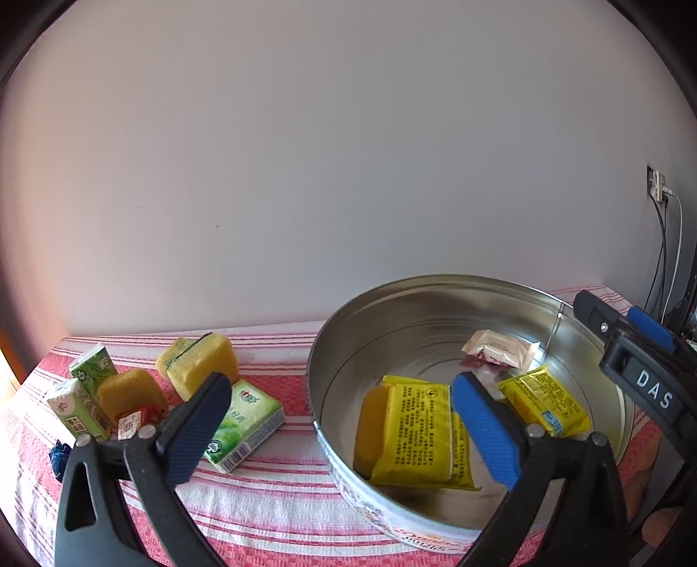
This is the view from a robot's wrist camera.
- closest to lens, point (306, 474) or point (287, 320): Point (306, 474).
- camera-nearest of point (436, 127) and point (185, 464): Point (185, 464).
- depth reading for point (410, 107): 0.244 meters.
- point (136, 206) observed depth: 0.271 meters.
- camera depth of point (407, 209): 0.302 meters.
